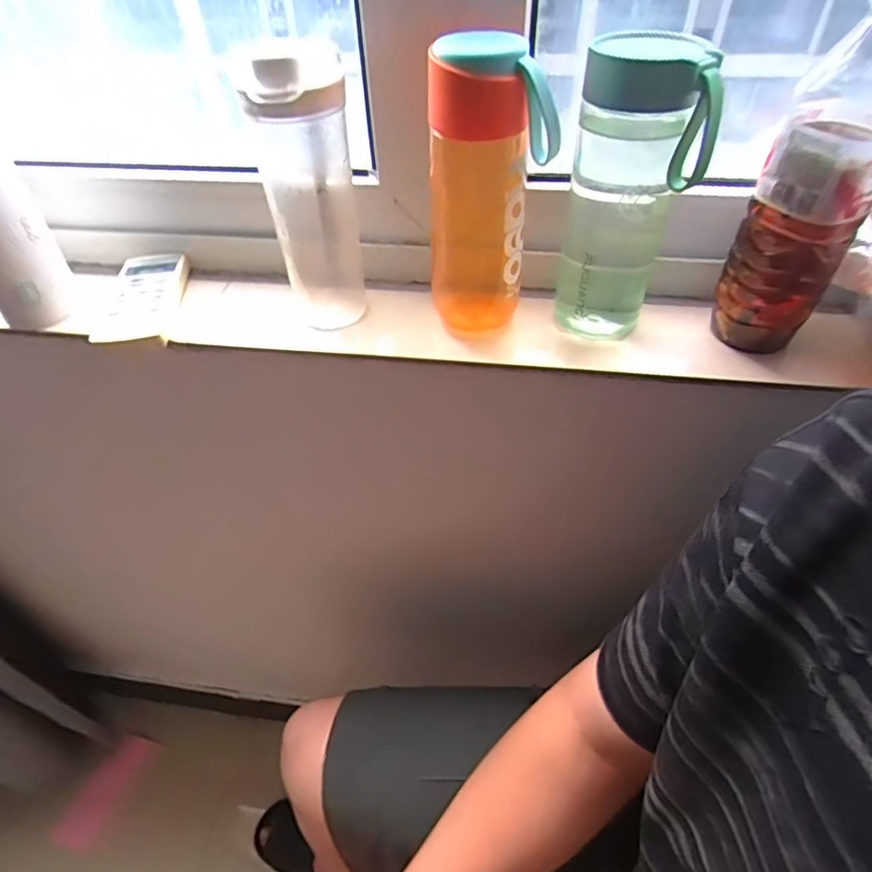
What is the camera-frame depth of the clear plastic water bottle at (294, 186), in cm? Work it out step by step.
Edges: (275, 39), (356, 323)
True size across the line of sight ≈ 22.0 cm
Size in the image = √((356 - 275)² + (323 - 39)²) = 295 px
Focal length ≈ 560 px
Distance from the camera = focal length × true size / size in the image = 560 × 22.0 / 295 = 41.8 cm
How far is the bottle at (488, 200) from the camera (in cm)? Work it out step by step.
Edges: (490, 30), (496, 330)
True size across the line of sight ≈ 21.5 cm
Size in the image = √((496 - 490)² + (330 - 30)²) = 300 px
Distance from the camera = focal length × true size / size in the image = 560 × 21.5 / 300 = 40.1 cm
